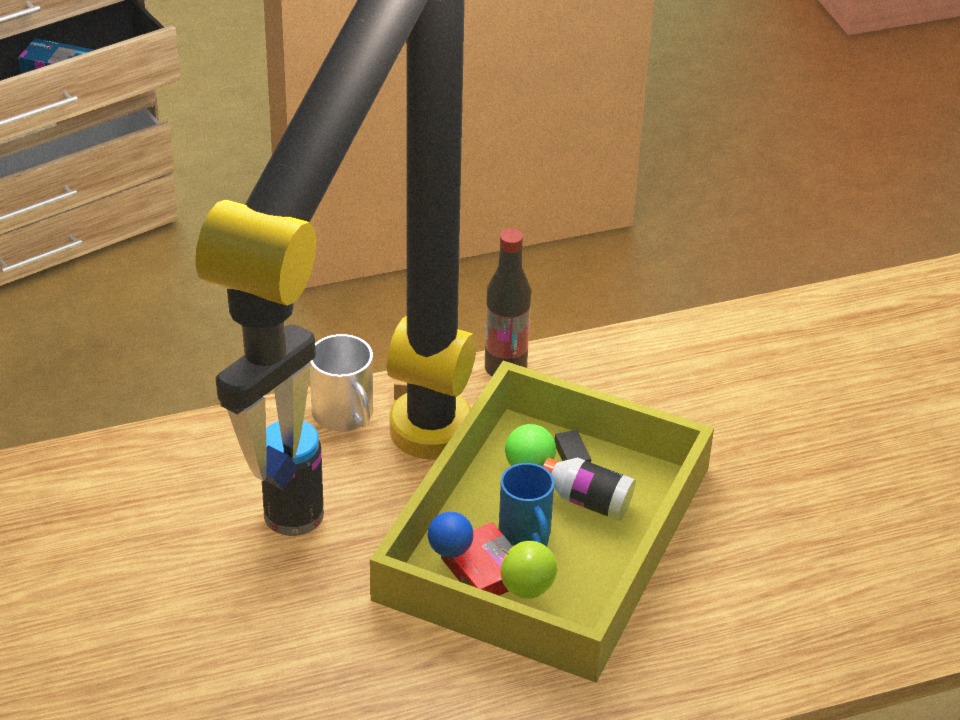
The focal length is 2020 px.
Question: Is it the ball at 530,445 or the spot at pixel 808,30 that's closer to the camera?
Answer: ball at 530,445

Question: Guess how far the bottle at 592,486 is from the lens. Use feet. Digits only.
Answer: 8.4

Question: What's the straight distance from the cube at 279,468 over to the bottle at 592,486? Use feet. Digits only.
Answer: 1.8

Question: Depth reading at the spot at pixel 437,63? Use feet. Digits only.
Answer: 7.5

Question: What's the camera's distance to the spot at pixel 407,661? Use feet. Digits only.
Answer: 7.9

